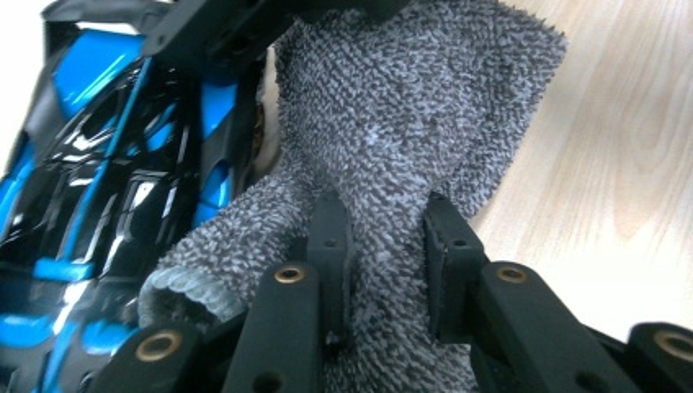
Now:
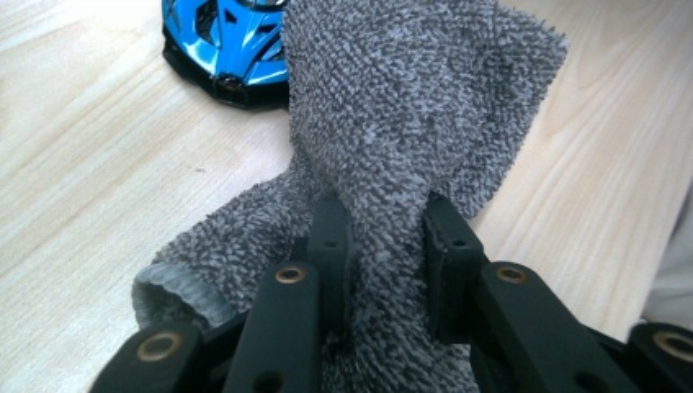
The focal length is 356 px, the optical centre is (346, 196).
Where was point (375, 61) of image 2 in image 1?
moved
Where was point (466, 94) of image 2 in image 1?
moved
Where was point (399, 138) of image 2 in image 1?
moved
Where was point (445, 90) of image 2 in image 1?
moved
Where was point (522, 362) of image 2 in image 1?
on the gripper
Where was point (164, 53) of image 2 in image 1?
out of view
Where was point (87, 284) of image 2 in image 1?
out of view
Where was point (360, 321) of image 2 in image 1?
moved
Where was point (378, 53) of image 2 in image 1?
moved
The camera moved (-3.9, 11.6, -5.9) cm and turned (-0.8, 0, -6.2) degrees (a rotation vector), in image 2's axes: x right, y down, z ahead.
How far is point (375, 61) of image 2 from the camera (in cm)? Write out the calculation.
Match in image 1: it moved, so can't triangulate
Depth by eye ≈ 9.5 cm
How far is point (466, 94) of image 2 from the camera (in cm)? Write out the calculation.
Match in image 1: it moved, so can't triangulate
Depth by eye ≈ 10.1 cm
